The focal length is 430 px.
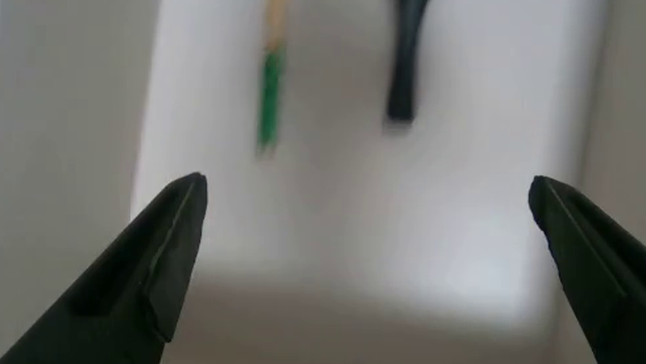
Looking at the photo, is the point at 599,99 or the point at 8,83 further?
the point at 599,99

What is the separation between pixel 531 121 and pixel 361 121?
0.422 ft

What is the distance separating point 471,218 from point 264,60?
0.20 meters

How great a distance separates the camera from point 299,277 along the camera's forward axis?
0.34 metres

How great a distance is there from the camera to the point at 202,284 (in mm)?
341

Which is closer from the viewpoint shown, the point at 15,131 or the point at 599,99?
the point at 15,131

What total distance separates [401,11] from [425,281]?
20.6 centimetres

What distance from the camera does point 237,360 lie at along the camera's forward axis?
1.109ft

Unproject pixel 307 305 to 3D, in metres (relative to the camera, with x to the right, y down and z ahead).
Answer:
(-0.012, 0.097, 0.338)

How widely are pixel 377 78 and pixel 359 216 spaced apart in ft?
0.35

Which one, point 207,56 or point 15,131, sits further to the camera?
point 207,56

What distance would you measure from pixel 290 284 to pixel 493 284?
0.16 metres

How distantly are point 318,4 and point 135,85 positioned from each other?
14.9cm

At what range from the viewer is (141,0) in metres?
0.31

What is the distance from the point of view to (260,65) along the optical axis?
0.34 m

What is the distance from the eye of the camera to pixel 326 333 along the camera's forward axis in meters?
0.34

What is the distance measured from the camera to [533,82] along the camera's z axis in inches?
12.64

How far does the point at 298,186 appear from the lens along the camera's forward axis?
33.7cm

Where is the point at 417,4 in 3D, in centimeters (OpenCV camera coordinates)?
(7.0, -13.0, 31.9)

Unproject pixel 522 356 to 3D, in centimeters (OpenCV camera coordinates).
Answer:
(15.9, 13.9, 33.0)

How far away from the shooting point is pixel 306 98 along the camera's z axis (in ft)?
1.11
